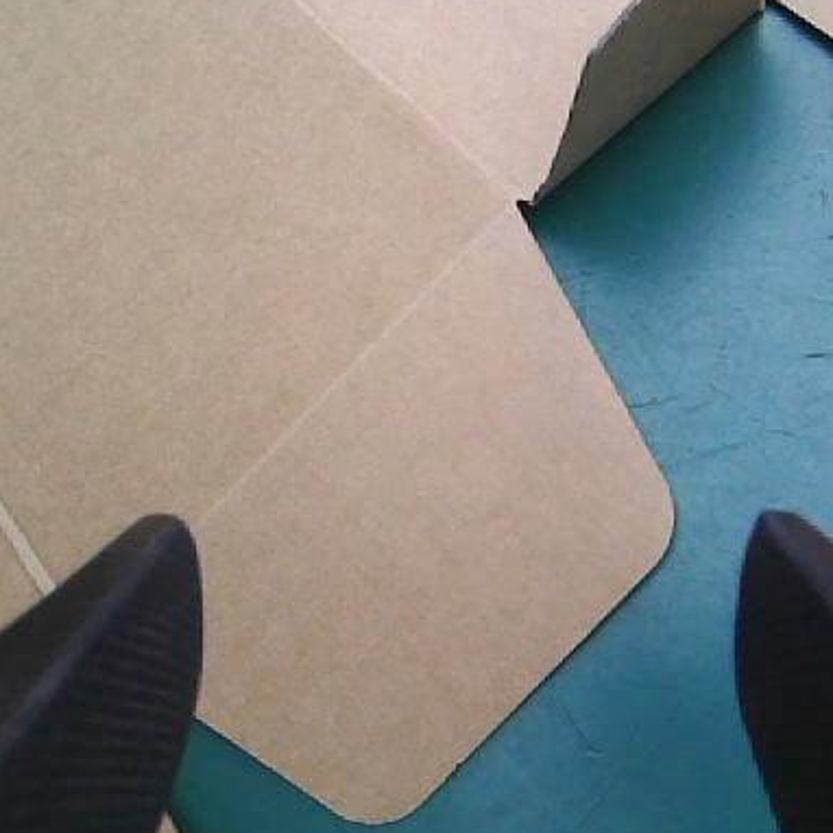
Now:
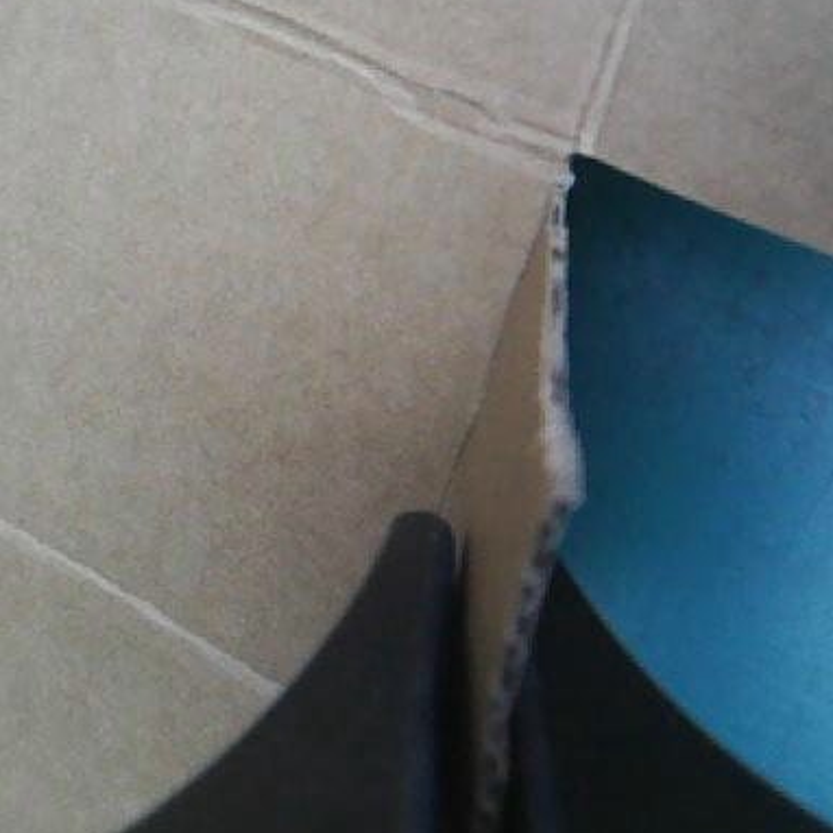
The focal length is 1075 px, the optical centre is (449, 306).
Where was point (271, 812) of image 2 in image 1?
on the gripper
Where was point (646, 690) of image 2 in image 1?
on the gripper
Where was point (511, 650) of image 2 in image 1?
on the gripper
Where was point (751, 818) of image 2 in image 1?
on the gripper
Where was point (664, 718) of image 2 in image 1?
on the gripper
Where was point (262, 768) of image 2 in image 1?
on the gripper
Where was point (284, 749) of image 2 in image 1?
on the gripper
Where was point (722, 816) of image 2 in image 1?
on the gripper
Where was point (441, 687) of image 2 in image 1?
on the gripper
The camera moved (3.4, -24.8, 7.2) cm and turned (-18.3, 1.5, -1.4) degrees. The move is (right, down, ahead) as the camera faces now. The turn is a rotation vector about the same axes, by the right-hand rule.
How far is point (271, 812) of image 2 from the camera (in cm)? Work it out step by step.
Match in image 1: it moves with the camera, so can't triangulate
Estimated depth ≈ 6.6 cm
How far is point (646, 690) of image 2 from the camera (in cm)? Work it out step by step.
Match in image 1: it moves with the camera, so can't triangulate
Estimated depth ≈ 8.3 cm
